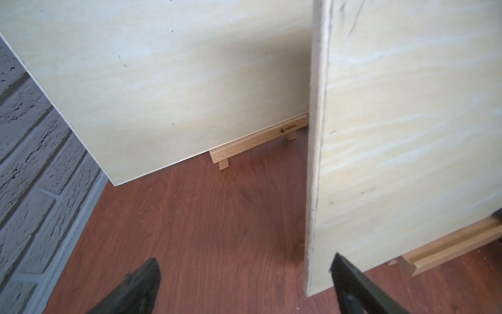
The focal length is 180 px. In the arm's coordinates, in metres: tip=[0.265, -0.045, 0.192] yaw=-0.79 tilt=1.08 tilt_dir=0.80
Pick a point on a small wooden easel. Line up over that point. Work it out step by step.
Small wooden easel: pixel (286, 128)
Going straight down, the gripper lands at: (252, 281)
Offset right in the picture ≈ 0.070 m
Offset up in the picture ≈ 0.223 m
Picture right, in the arm's axes = (cos(yaw), sin(yaw)) = (cos(-0.79), sin(-0.79)) = (0.704, -0.710)
Picture up, in the arm's axes = (-sin(yaw), cos(yaw)) = (0.710, 0.704)
Move = offset right × picture right + offset up × picture up = 0.070 × (0.704, -0.710) + 0.223 × (0.710, 0.704) = (0.208, 0.107) m
Goal = tip + move = (0.265, -0.045) + (0.208, 0.107) = (0.473, 0.062) m
Length of the move = √(0.208² + 0.107²) = 0.234 m
Lined up before moving (within 0.02 m)? 0.234 ≥ 0.02, so no
